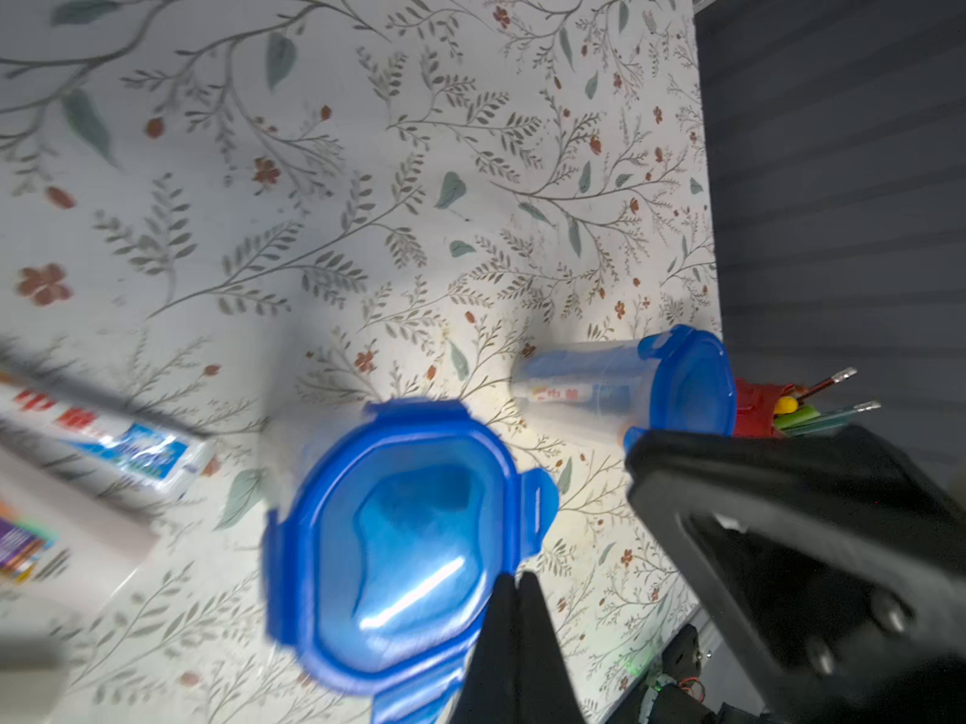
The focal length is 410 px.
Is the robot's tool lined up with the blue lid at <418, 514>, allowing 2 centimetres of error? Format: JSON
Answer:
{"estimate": false}
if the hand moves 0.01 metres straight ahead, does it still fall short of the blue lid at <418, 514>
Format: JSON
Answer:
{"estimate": true}
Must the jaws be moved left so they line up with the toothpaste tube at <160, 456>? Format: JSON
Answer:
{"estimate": true}
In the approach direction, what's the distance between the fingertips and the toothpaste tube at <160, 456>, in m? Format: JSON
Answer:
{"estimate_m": 0.094}
